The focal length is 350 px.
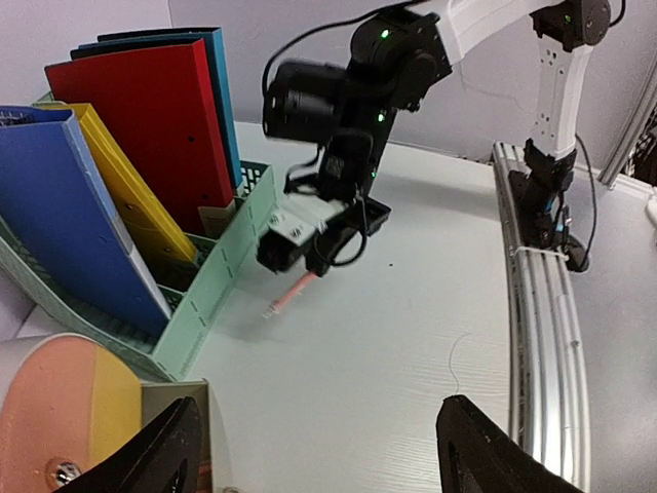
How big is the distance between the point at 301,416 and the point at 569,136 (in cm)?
53.2

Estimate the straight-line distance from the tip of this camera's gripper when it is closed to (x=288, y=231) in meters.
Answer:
0.22

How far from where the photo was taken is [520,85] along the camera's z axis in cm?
57.6

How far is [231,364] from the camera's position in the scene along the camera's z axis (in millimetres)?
399

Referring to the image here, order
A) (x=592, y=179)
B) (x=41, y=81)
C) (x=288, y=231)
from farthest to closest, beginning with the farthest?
1. (x=592, y=179)
2. (x=41, y=81)
3. (x=288, y=231)

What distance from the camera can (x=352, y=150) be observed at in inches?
12.35

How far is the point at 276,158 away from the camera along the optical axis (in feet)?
2.22

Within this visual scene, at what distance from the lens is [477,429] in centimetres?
7.1

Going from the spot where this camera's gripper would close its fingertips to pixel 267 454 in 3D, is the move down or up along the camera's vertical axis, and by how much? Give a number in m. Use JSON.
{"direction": "down", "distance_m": 0.178}

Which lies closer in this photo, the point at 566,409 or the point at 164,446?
the point at 164,446

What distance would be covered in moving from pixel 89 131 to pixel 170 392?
23.4 cm

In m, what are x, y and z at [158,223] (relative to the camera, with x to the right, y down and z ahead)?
(-0.151, -0.016, 0.307)

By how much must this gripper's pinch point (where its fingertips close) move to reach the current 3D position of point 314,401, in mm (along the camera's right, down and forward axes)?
(-4, 130, 277)

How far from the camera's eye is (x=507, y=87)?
58.8 centimetres

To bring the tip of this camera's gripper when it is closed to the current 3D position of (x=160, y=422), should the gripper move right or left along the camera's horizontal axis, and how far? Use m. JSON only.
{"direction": "left", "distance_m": 0.040}

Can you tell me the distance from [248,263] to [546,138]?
48.8 centimetres

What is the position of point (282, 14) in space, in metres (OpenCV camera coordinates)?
(-0.072, -0.451, 0.599)

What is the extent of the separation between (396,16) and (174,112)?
0.24 meters

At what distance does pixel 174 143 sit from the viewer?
0.37m

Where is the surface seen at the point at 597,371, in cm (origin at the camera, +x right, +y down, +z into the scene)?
(39.1, 18.3, 35.7)

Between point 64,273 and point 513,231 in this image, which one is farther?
point 513,231

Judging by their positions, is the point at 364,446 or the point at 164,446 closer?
the point at 164,446

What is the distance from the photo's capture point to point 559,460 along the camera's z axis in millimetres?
286

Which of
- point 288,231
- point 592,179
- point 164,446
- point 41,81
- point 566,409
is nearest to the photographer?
point 164,446

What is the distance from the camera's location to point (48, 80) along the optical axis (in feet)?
1.05

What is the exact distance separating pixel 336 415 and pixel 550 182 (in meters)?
0.48

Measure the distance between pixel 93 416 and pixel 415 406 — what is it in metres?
0.33
